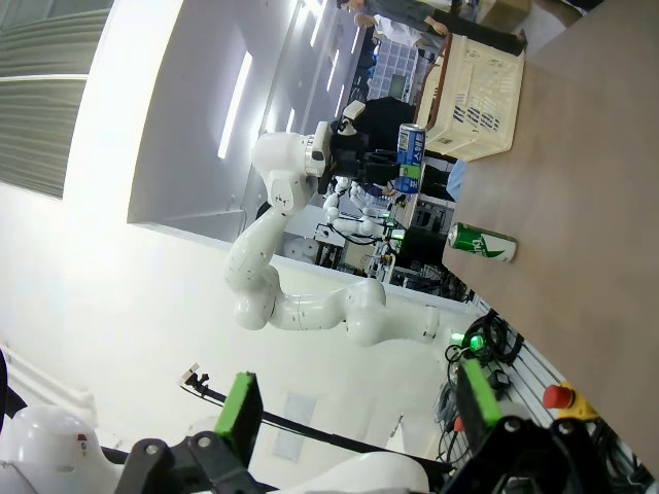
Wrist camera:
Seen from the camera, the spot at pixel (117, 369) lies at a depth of 2.21m.
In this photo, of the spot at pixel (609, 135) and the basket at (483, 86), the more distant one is the basket at (483, 86).
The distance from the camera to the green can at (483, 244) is 0.69m.
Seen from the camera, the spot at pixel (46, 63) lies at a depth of 3.06m.
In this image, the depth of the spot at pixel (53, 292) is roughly 2.35m.
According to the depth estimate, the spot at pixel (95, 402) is 2.28m from the camera.
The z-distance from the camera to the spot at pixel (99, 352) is 2.24m.
